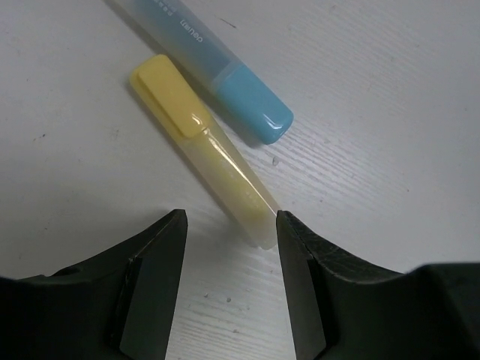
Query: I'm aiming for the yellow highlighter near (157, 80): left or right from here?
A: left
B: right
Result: A
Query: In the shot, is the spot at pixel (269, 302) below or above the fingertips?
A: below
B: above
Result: A
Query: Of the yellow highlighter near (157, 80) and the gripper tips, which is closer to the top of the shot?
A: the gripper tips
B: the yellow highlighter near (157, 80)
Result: B
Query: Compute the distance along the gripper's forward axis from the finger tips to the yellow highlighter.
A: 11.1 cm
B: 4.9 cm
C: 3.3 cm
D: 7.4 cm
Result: B
